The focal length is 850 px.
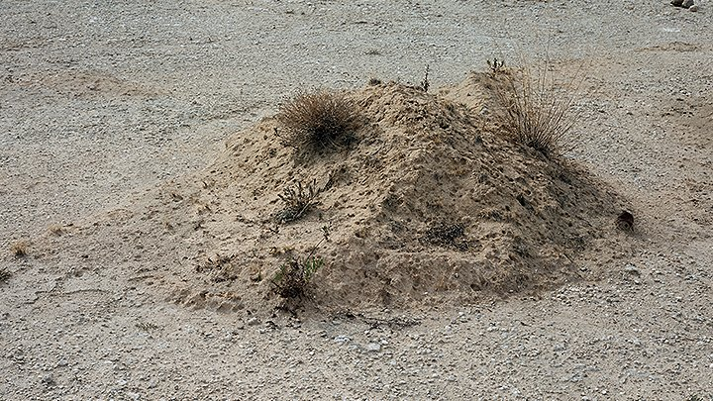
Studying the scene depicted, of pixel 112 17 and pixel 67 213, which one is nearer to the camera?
pixel 67 213

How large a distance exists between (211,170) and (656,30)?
273 inches

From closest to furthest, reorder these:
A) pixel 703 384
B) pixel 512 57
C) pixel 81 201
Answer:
1. pixel 703 384
2. pixel 81 201
3. pixel 512 57

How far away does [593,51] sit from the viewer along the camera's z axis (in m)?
10.2

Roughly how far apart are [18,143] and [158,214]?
226 cm

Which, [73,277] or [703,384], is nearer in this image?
[703,384]

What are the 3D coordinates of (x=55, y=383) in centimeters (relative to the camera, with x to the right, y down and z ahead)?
(-158, 96, 444)

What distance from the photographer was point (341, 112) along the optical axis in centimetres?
605

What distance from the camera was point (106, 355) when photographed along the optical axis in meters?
4.64

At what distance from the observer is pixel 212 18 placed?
36.6 feet

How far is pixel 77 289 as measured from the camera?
210 inches

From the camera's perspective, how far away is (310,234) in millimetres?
5422

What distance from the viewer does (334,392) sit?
14.4 feet

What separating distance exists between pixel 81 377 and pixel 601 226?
357 centimetres

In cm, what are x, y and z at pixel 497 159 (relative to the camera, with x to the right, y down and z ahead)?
(99, -29, 596)

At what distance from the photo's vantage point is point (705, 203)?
657cm

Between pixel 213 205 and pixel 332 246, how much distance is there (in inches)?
50.3

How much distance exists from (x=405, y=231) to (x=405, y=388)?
1.25 meters

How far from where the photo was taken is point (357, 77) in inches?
358

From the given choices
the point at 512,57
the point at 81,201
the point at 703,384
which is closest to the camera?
the point at 703,384

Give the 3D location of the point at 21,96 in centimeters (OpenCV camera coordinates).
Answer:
(-340, -106, 859)

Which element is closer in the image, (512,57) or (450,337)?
(450,337)

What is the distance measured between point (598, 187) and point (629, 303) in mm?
1371
